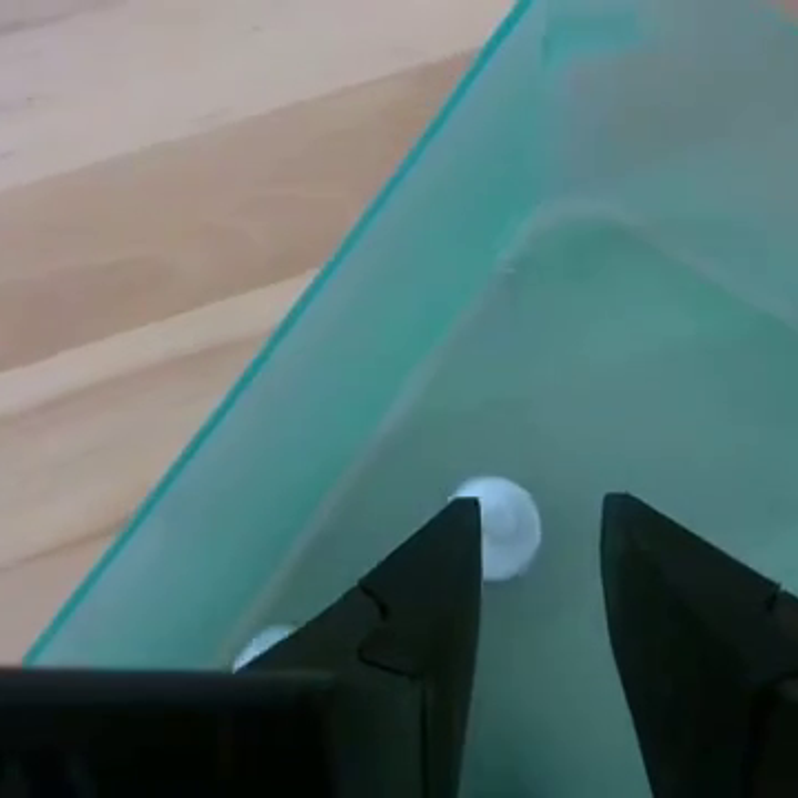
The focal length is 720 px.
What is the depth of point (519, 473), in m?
0.165
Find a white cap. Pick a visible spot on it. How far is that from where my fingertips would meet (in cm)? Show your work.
Where the fingertips would meet: pixel (520, 532), depth ≈ 11.0 cm
White cap: pixel (504, 499), depth ≈ 16.1 cm
Forward = object depth - fingertip depth = 16.1 - 11.0 = 5.1 cm
Right of the fingertips ≈ 0.1 cm
Down from the fingertips ≈ 0.2 cm
Straight-line distance = sqrt(forward^2 + right^2 + down^2) = sqrt(5.1^2 + 0.1^2 + 0.2^2) = 5.1 cm
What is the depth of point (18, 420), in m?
0.169
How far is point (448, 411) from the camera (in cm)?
16.8
